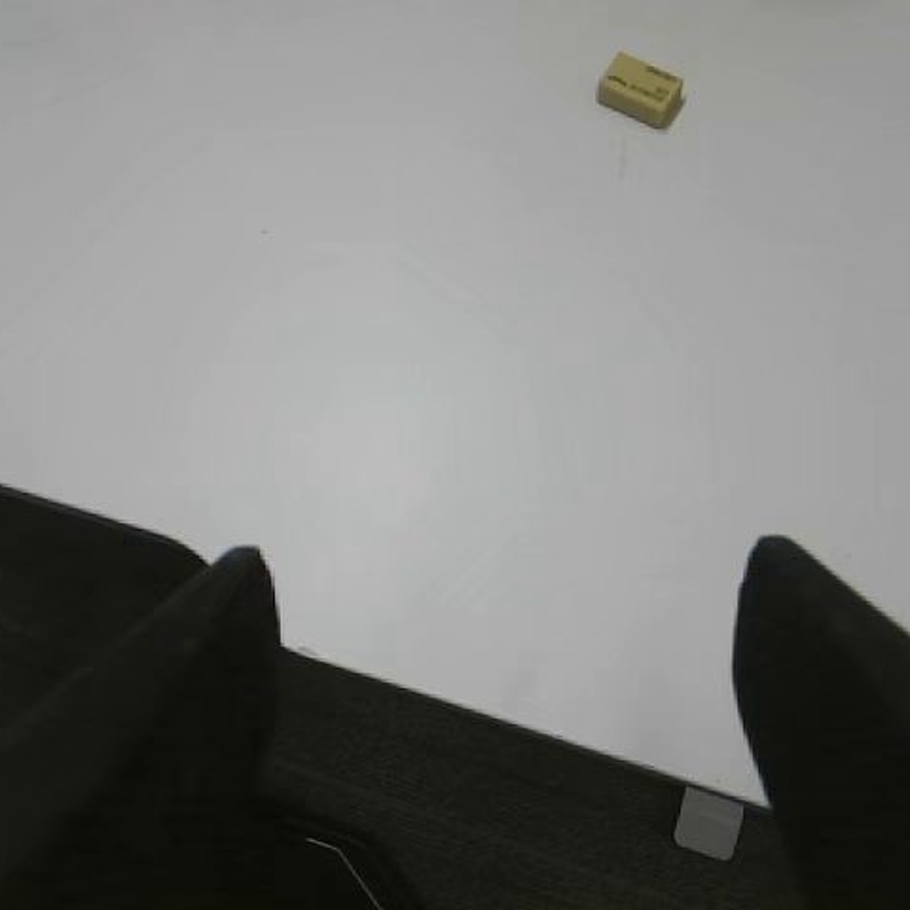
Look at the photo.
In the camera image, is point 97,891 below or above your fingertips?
below
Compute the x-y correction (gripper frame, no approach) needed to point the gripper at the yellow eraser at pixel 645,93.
62 mm to the right, then 36 mm up
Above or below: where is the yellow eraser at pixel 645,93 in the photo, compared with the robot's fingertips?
above
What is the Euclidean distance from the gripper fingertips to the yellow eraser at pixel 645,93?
322 mm
